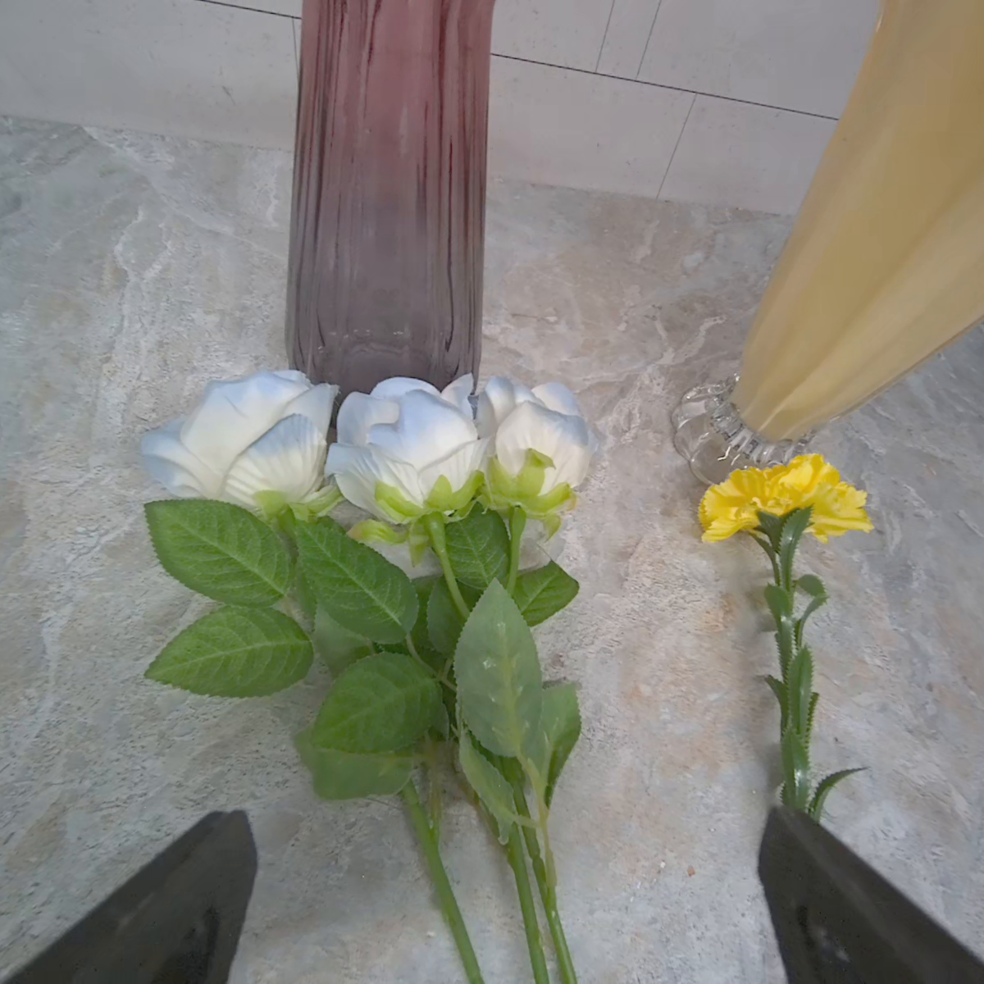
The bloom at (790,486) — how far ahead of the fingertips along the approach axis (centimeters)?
17.5 centimeters

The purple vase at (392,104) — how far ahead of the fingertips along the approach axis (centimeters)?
16.6 centimeters

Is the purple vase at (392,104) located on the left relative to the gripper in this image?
yes

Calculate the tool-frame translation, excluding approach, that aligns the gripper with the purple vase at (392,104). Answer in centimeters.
4.1 centimeters to the left, 12.0 centimeters up

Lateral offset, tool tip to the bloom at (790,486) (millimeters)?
132 millimeters to the right

